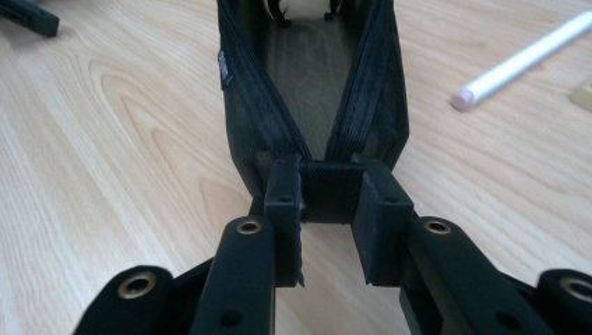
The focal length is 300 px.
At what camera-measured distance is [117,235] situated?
0.16 m

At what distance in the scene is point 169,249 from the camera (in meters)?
0.15

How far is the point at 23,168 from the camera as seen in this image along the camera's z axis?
193mm

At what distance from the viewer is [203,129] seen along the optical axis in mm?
201

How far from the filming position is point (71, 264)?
153 mm

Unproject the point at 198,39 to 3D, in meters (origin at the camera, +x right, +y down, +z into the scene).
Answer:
(-0.085, -0.112, 0.265)

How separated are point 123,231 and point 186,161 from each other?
52 mm

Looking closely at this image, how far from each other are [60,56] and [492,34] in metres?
0.37

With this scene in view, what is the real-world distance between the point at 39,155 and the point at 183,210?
0.381ft

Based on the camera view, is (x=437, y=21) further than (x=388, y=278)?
Yes

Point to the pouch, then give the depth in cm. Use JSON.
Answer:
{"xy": [313, 90], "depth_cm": 21.0}

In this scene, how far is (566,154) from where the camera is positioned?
16.9cm

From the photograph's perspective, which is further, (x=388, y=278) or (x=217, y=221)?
(x=217, y=221)

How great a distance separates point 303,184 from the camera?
0.09 m

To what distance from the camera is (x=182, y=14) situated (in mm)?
294

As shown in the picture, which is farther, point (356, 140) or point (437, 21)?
point (437, 21)

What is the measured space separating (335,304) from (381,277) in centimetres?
6.0

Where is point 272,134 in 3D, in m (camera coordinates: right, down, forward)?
(-0.007, -0.010, 0.098)
